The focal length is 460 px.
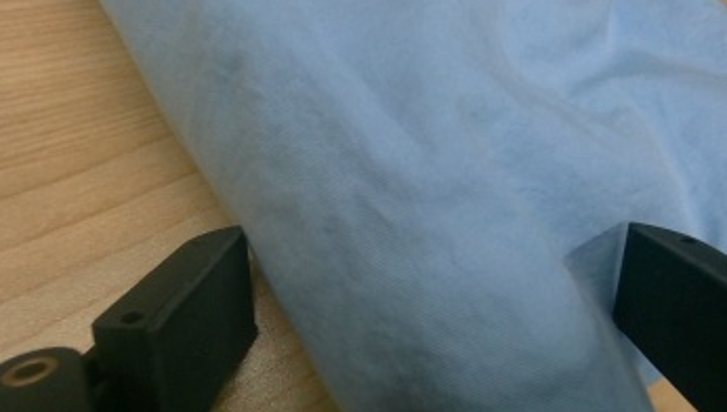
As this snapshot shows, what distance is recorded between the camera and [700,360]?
0.237ft

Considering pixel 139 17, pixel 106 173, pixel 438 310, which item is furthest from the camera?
pixel 106 173

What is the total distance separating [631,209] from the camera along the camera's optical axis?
0.098m

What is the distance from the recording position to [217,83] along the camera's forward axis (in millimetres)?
78

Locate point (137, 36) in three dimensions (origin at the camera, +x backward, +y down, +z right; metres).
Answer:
(-0.090, -0.032, -0.043)

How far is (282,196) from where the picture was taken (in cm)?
7.5

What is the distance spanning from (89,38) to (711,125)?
167 millimetres

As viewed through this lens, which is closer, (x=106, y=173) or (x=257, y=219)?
(x=257, y=219)

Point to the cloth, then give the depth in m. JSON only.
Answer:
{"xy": [442, 232], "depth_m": 0.069}

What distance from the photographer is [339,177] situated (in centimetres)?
7.1

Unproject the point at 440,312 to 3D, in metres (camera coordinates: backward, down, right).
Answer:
(-0.068, 0.016, 0.012)

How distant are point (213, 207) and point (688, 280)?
0.327 ft

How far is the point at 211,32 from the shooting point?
76mm

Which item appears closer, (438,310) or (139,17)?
(438,310)

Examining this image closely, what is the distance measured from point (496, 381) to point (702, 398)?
3.7 cm

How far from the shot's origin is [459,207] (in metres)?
0.071

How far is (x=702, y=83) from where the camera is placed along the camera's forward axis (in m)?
0.126
